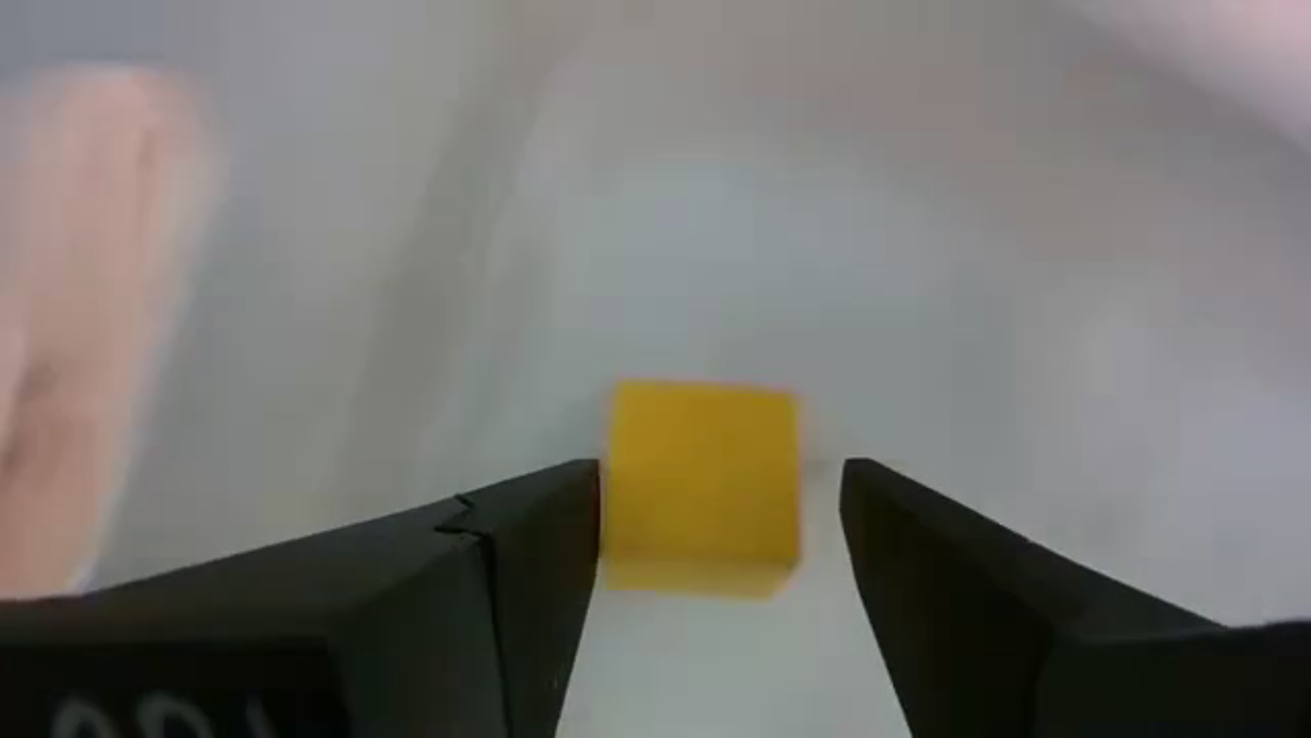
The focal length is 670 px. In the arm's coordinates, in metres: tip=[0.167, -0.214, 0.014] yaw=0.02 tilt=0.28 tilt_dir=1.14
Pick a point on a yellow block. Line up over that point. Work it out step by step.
Yellow block: at (701, 486)
Where the gripper would land: (723, 490)
Gap right in the picture ≈ -0.003 m
Gap up in the picture ≈ 0.000 m
Picture right, in the arm's axes = (cos(yaw), sin(yaw)) = (cos(0.02), sin(0.02)) = (1.000, 0.020)
Picture up, in the arm's axes = (-sin(yaw), cos(yaw)) = (-0.020, 1.000)
Move = gap right × picture right + gap up × picture up = -0.003 × (1.000, 0.020) + 0.000 × (-0.020, 1.000) = (-0.003, 0.000) m
Goal = tip + move = (0.167, -0.214) + (-0.003, 0.000) = (0.164, -0.214) m
Length of the move = √((-0.003)² + 0.000²) = 0.003 m
Lined up to begin with (within 0.02 m)? 0.003 < 0.02, so yes
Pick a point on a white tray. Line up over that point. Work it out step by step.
White tray: at (984, 247)
Where the gripper would land: (723, 490)
Gap right in the picture ≈ 0.065 m
Gap up in the picture ≈ 0.043 m
Picture right, in the arm's axes = (cos(yaw), sin(yaw)) = (cos(0.02), sin(0.02)) = (1.000, 0.020)
Picture up, in the arm's axes = (-sin(yaw), cos(yaw)) = (-0.020, 1.000)
Move = gap right × picture right + gap up × picture up = 0.065 × (1.000, 0.020) + 0.043 × (-0.020, 1.000) = (0.064, 0.044) m
Goal = tip + move = (0.167, -0.214) + (0.064, 0.044) = (0.231, -0.170) m
Length of the move = √(0.064² + 0.044²) = 0.078 m
Lined up to begin with (within 0.02 m)? 0.078 ≥ 0.02, so no
